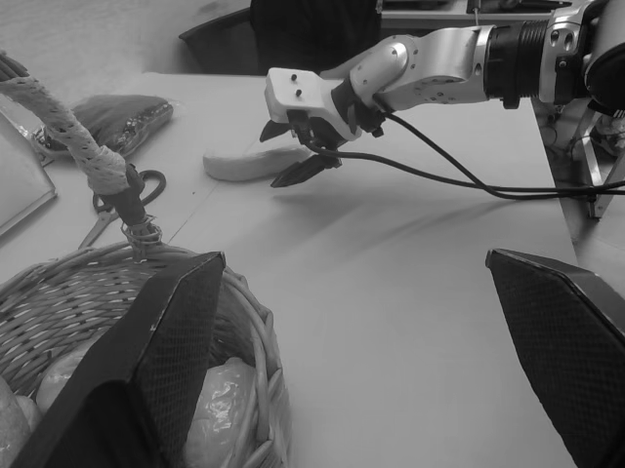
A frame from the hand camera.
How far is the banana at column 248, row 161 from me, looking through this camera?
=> Its depth is about 47.9 centimeters.
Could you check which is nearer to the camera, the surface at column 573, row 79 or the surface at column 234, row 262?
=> the surface at column 573, row 79
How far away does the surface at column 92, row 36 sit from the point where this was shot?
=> The camera is 73.8 centimeters from the surface at column 92, row 36.
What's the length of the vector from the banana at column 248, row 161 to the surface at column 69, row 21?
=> Looks like 51.8 centimeters.
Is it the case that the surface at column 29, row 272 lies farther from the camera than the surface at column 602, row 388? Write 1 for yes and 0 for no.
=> 1
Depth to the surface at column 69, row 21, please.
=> The surface at column 69, row 21 sits about 69.7 centimeters away.
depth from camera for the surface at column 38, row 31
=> Roughly 65.4 centimeters from the viewpoint.
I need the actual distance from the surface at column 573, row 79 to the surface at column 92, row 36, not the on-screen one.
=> Close to 81.3 centimeters.
